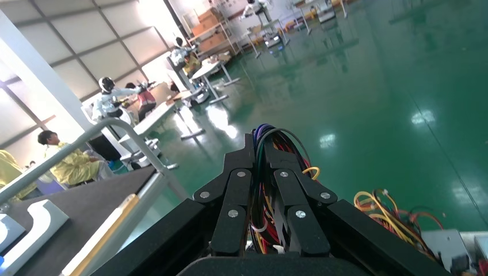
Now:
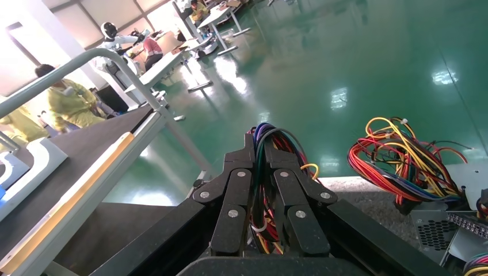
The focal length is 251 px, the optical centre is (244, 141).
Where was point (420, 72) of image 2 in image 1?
[399, 118]
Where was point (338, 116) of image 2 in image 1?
[326, 160]
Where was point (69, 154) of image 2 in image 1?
[70, 215]
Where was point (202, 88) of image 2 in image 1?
[195, 136]
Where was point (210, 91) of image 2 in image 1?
[203, 139]
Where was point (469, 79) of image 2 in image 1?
[443, 124]
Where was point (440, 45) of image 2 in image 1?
[414, 94]
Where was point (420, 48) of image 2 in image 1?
[396, 96]
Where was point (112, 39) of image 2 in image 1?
[109, 92]
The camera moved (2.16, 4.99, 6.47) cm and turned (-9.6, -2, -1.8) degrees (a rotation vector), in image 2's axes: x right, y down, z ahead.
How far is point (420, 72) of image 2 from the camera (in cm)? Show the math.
Same point in image 1: (399, 118)
Lens distortion: small
Without the rotation = (399, 118) rotated by (9.6, 2, 1.8) degrees = (417, 79)
Parallax in y = 79 - 72 = 7 px, too small to triangulate
Depth ~ 207.9 cm
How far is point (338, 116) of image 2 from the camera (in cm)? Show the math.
Same point in image 1: (326, 160)
Lens distortion: small
Without the rotation = (326, 160) rotated by (9.6, 2, 1.8) degrees = (336, 121)
Parallax in y = 121 - 116 = 5 px, too small to triangulate
Depth ~ 221.8 cm
